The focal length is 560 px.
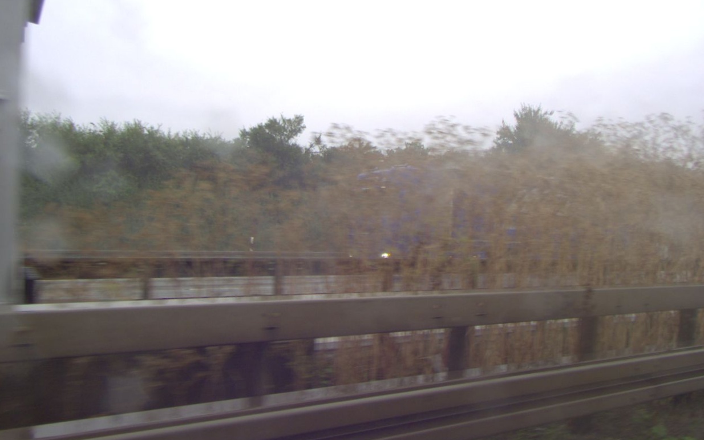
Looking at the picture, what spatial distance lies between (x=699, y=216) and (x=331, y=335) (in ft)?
12.6

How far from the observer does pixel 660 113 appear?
5740 millimetres

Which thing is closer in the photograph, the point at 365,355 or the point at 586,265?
the point at 586,265

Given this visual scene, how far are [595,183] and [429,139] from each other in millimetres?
1388

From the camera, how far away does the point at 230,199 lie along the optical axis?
498cm

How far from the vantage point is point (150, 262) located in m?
4.60

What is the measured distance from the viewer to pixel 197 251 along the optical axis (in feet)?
16.2

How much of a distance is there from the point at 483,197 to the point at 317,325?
216 cm

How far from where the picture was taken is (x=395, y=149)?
17.2ft

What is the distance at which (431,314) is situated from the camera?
3134 millimetres

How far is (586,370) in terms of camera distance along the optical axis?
3448 millimetres

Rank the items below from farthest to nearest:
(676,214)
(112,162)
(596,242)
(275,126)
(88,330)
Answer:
(275,126), (112,162), (676,214), (596,242), (88,330)

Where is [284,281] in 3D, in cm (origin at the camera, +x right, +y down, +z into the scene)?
(-62, 54, 510)

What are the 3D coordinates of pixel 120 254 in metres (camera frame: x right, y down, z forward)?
(-1.90, 0.27, 4.49)

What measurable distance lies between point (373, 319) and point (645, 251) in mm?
3461

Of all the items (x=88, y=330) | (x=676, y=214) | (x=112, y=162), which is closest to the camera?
(x=88, y=330)

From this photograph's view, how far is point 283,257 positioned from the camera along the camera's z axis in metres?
5.22

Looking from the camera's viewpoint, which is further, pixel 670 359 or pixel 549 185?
pixel 549 185

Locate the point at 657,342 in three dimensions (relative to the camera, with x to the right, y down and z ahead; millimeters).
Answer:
(2591, 1004, 4927)

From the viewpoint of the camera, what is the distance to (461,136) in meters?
4.68

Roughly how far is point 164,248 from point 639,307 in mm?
3909

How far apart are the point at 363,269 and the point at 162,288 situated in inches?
68.5

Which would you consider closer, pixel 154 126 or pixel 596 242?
pixel 596 242
